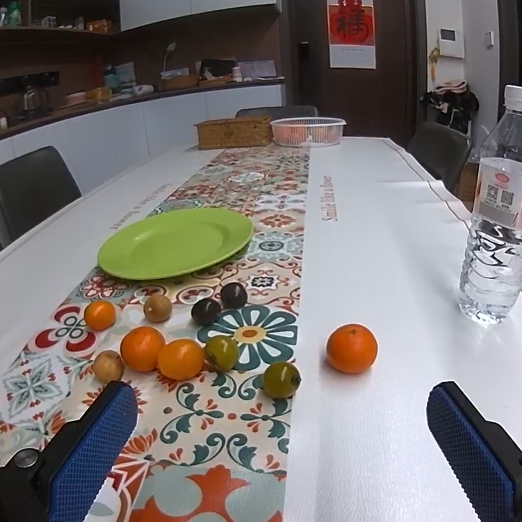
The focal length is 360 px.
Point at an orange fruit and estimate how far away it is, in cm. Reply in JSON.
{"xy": [352, 347], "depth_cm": 26.0}
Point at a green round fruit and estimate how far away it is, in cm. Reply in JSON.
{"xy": [281, 378], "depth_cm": 24.6}
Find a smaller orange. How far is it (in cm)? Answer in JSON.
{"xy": [179, 357], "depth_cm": 26.4}
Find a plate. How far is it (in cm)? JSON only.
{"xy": [183, 241], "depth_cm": 49.3}
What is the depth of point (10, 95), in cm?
123.3
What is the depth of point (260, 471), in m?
0.20
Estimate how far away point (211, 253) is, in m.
0.45
